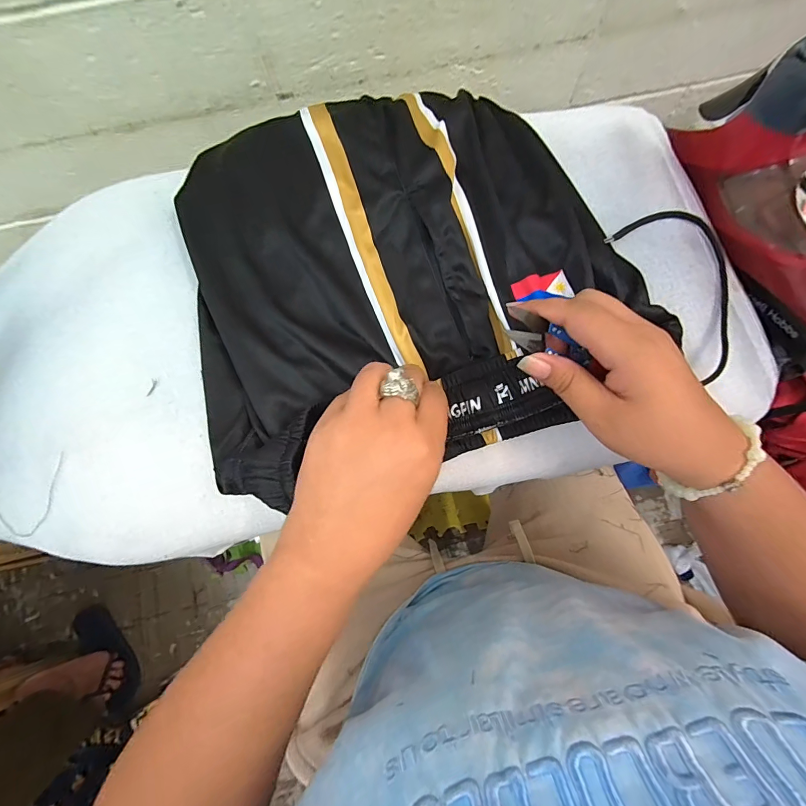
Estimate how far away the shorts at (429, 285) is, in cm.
28.7
